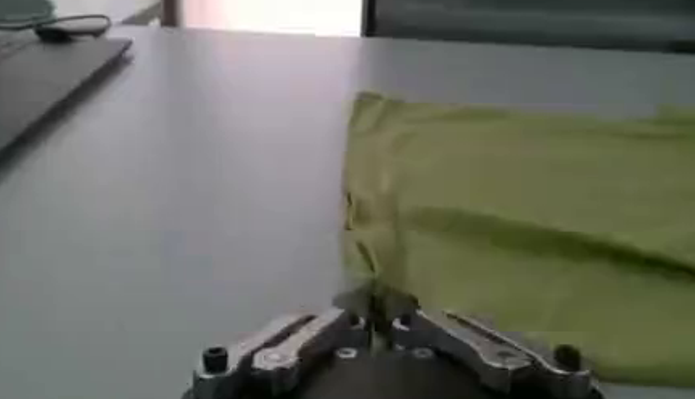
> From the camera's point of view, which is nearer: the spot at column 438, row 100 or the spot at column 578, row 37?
spot at column 438, row 100
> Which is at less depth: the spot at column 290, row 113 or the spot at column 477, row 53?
spot at column 290, row 113
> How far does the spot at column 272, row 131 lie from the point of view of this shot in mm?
426
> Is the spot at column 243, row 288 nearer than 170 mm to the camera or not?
No
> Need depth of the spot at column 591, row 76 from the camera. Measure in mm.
594
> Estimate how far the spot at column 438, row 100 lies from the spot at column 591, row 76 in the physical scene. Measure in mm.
219
